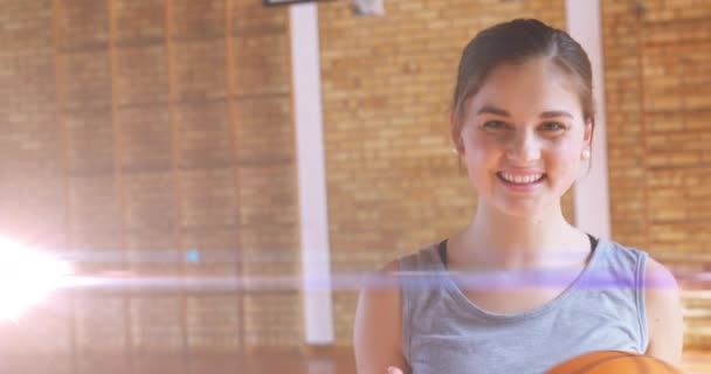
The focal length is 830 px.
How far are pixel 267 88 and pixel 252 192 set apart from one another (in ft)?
2.58

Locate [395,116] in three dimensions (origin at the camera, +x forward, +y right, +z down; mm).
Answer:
(5875, 287, -503)

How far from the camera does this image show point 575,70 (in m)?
0.94

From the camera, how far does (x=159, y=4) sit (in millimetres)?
6398

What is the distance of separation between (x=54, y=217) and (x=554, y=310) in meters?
6.27

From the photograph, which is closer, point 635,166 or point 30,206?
point 635,166

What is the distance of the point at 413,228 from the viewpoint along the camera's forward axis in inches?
231

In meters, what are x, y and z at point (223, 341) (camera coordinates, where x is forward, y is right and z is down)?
(6.19, -0.99, 1.16)

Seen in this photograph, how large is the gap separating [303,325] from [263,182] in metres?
1.09

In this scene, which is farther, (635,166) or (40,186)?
(40,186)

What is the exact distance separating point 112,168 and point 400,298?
5898mm

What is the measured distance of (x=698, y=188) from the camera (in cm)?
540

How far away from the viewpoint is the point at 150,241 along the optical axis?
20.9ft

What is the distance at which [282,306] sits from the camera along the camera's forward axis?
6.08m

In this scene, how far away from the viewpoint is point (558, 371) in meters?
0.86

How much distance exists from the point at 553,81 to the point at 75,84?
20.4ft

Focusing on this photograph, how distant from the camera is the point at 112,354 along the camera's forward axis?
21.0 ft

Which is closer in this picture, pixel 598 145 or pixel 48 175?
pixel 598 145

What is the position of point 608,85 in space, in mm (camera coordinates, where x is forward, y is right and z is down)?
(5527, 1693, -676)

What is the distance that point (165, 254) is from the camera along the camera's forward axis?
6.31m

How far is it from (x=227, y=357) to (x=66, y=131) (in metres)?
2.24
